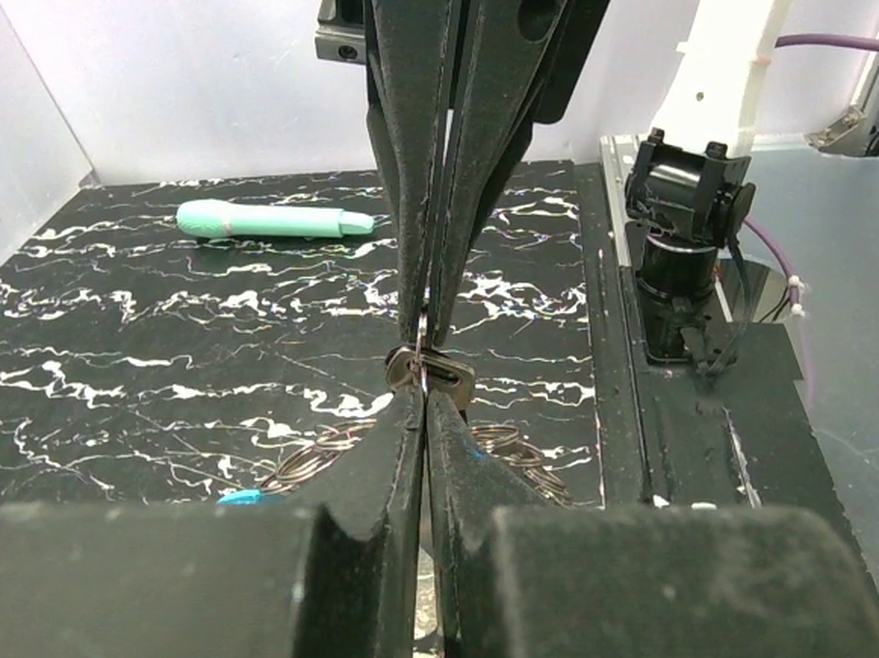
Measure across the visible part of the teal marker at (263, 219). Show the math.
Physical span ≈ 23.4 cm
Endpoints: (177, 219), (372, 219)
Span in pixels = 372 - 177 = 195 px
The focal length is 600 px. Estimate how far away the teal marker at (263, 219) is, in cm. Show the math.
Depth = focal length · physical span / span in pixels = 600 · 23.4 / 195 = 72.0 cm
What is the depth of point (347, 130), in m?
0.788
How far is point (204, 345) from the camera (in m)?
0.574
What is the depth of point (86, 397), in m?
0.543
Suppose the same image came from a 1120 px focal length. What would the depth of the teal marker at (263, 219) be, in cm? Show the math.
Depth = focal length · physical span / span in pixels = 1120 · 23.4 / 195 = 134.4 cm
